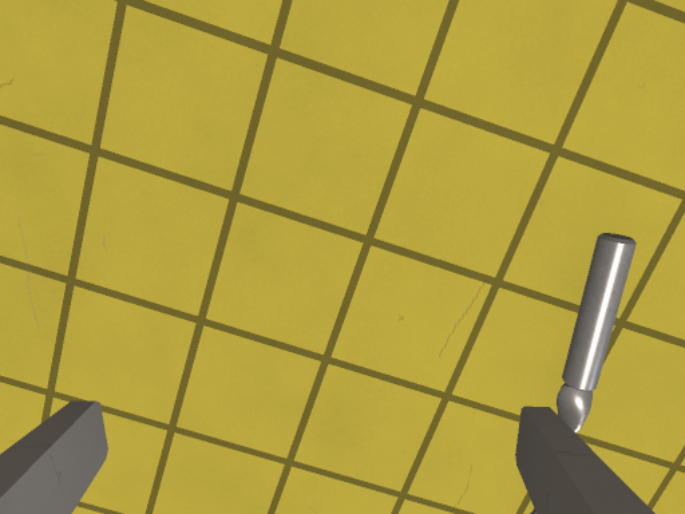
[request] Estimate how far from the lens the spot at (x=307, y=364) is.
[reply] 0.142 meters
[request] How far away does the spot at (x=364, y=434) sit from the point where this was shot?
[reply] 0.148 meters
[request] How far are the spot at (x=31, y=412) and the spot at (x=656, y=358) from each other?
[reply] 0.186 meters
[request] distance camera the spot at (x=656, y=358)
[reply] 0.139 meters
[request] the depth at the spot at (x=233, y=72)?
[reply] 0.120 meters
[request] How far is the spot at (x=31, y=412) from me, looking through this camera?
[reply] 0.148 meters
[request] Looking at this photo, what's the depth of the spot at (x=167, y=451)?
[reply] 0.151 meters
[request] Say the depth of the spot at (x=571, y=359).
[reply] 0.134 meters
